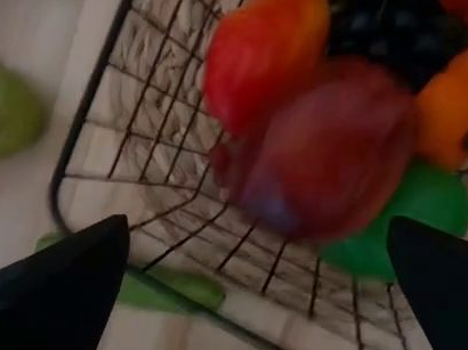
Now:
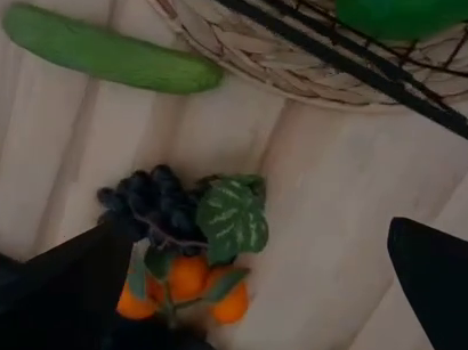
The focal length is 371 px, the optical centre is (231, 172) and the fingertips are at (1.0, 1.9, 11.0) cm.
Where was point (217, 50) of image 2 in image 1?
[216, 272]
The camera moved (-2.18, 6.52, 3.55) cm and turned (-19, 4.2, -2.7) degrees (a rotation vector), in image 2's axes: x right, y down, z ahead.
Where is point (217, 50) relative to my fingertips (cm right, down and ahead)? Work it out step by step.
Match in image 1: (216, 272)
Lens distortion: small
Without the rotation = (216, 272) rotated by (19, -4.2, 2.7) degrees = (188, 145)
Shift in y = 145 - 50 = 95 px
Pixels from centre = 145 - 172 = -27 px
Depth = (focal length * move down - pixels from centre * move ahead) / shift = (371 * 6.52 - (-27) * 3.55) / 95 = (2418.92 - (-95.85)) / 95 = 2514.77 / 95 = 26.5 cm
Right of the camera = (x - centre x) * depth / focal length = (217 - 231) * 26.5 / 371 = -1.0 cm
Down from the camera = (y - centre y) * depth / focal length = (50 - 172) * 26.5 / 371 = -8.7 cm
From the fingertips = (right, down, depth) - fingertips = (-1.0, -8.7, 26.5) - (1.0, 1.9, 11.0) = (-2.0, -10.6, 15.5) cm
Would the fingertips close on that exact spot? no
